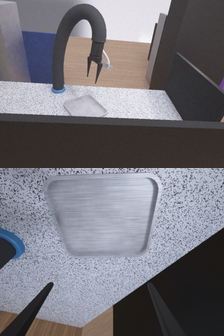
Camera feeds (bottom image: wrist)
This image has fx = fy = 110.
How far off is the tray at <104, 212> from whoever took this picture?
Approx. 25.1 centimetres.
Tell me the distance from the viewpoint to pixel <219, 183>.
Approx. 21.9 centimetres.
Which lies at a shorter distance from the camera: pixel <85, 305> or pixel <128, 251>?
Pixel <128, 251>.
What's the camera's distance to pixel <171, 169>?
Approx. 20.5 centimetres.
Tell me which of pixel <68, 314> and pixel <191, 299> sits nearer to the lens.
Pixel <191, 299>.
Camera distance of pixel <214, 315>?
Approx. 41.1 centimetres.
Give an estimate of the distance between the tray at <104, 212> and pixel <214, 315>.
Approx. 53.5 centimetres.
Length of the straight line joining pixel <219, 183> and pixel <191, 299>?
Approx. 46.7 centimetres.
